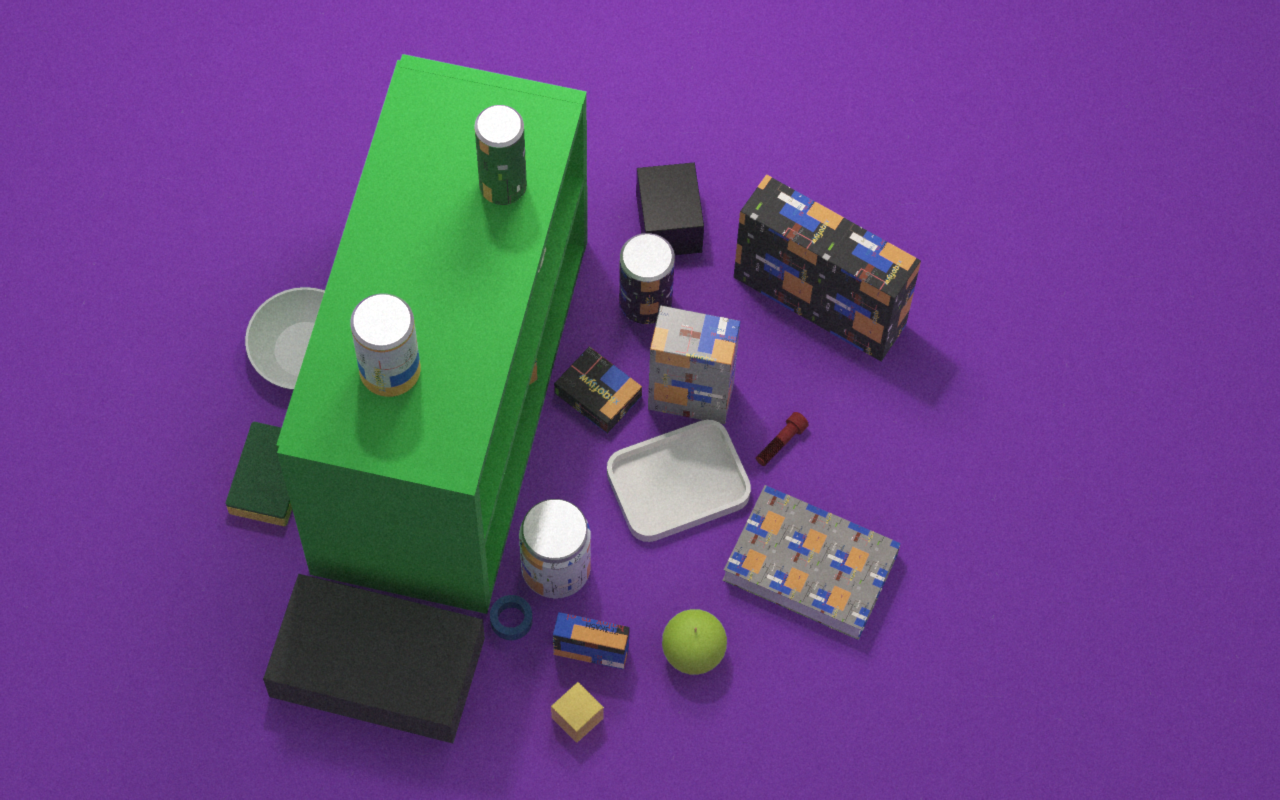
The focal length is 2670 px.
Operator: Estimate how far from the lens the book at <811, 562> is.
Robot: 3.14 meters or so.
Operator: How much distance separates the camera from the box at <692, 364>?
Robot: 3.12 meters from the camera.
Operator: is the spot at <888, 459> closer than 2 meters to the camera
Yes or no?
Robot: no
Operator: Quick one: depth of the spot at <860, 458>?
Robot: It's roughly 3.24 meters from the lens.
